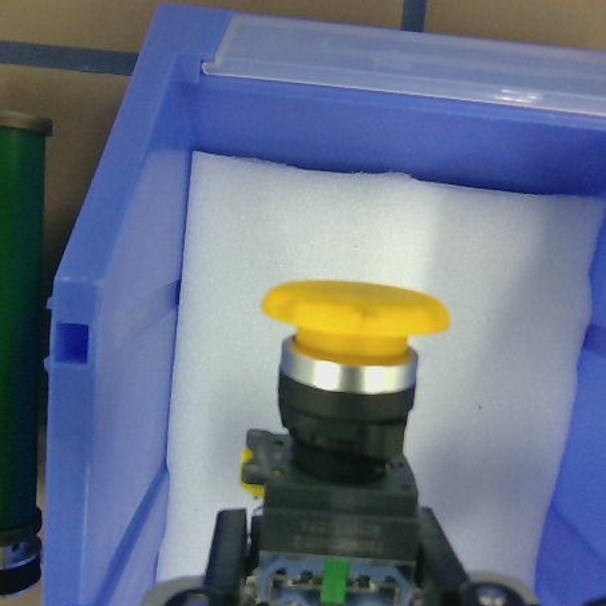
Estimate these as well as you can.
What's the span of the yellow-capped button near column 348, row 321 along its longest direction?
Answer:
3.8 centimeters
